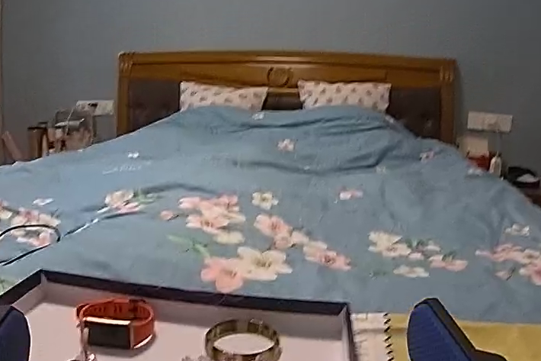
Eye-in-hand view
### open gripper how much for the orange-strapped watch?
6.2 centimeters

